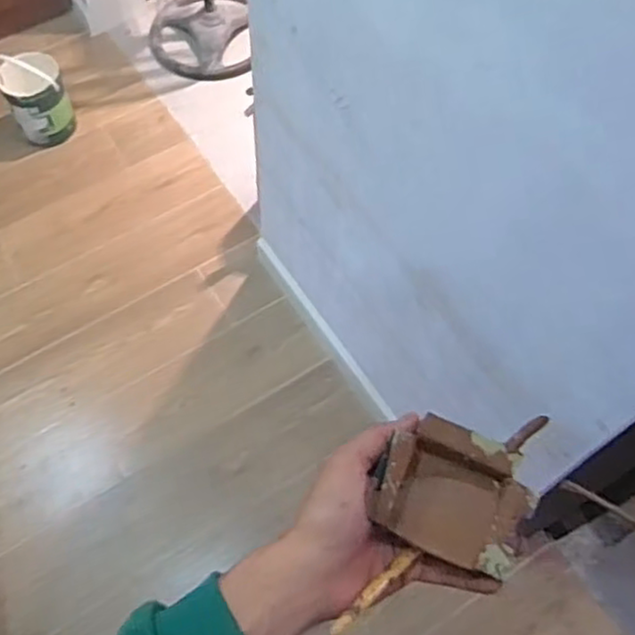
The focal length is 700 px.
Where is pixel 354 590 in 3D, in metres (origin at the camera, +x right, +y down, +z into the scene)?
(0.021, 0.161, 0.422)

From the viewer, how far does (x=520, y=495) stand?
43.2cm

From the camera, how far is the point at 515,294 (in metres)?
0.939

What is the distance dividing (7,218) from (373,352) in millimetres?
1168

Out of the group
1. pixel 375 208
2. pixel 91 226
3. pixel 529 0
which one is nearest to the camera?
pixel 529 0

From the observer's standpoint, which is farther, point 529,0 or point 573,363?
point 573,363

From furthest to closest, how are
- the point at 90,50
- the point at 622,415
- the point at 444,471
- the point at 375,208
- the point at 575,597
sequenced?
the point at 90,50 → the point at 575,597 → the point at 375,208 → the point at 622,415 → the point at 444,471

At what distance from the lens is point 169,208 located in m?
1.959

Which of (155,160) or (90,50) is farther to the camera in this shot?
(90,50)

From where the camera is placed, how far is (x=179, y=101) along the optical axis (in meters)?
2.204

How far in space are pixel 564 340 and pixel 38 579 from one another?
121.2 centimetres

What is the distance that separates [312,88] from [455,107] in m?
0.345

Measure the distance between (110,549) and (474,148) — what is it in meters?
1.203

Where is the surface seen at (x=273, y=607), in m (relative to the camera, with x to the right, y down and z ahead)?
(-0.026, 0.167, 0.410)

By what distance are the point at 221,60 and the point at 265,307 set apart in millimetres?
962

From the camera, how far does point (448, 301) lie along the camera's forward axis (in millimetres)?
1099

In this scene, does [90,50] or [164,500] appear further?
[90,50]

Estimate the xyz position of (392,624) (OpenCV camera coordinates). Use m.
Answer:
(0.155, 0.639, 1.499)

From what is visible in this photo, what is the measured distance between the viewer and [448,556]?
425 millimetres

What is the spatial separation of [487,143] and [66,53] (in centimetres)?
195.9

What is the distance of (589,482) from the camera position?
4.019 ft

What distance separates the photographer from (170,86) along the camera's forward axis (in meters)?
2.197

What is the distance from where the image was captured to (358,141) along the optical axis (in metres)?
1.087
